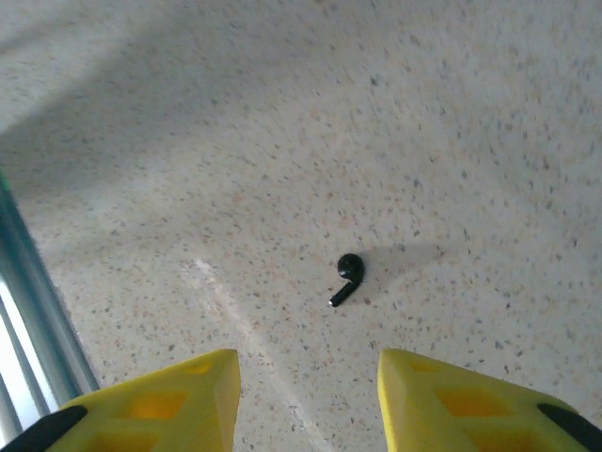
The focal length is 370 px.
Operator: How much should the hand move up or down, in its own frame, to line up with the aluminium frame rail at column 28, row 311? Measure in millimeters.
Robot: 120 mm down
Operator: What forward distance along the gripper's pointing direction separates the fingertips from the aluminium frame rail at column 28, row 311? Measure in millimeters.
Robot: 170 mm
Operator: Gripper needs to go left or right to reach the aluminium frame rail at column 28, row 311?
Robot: left
